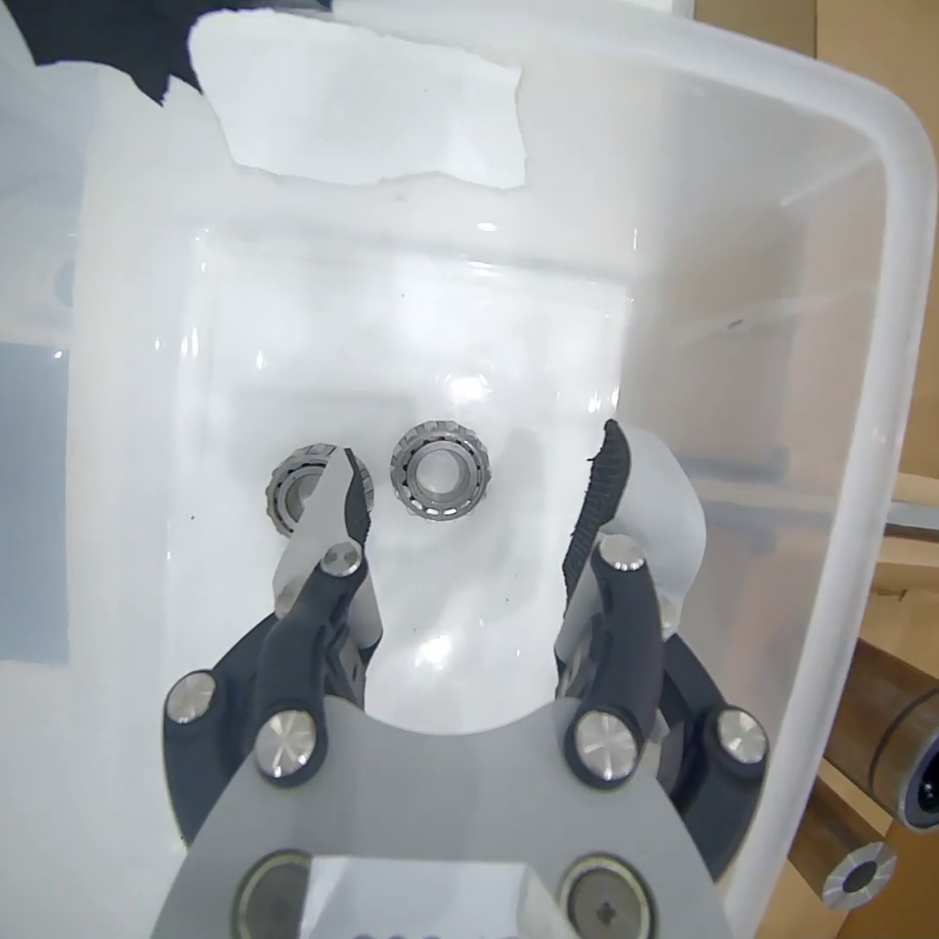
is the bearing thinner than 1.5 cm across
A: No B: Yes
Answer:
A
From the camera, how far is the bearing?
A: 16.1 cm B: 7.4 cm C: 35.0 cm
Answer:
A
